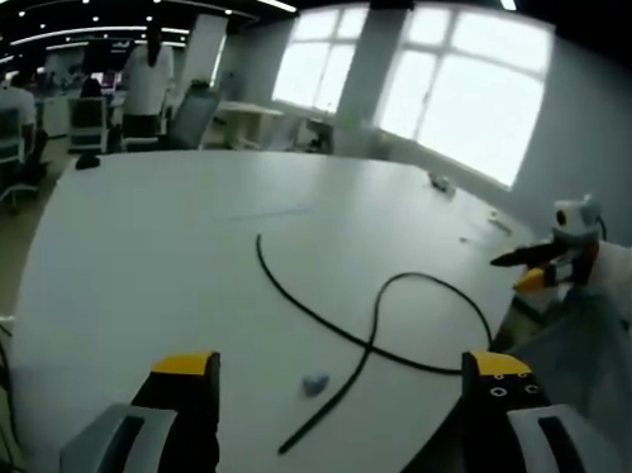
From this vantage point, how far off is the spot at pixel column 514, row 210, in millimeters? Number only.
1907
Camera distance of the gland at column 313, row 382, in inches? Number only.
11.5
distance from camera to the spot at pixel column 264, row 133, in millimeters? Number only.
3285
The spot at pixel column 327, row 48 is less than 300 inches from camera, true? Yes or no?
Yes.
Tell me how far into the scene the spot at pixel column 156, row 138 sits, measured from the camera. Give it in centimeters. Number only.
123.7
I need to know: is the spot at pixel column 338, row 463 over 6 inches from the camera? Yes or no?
Yes.
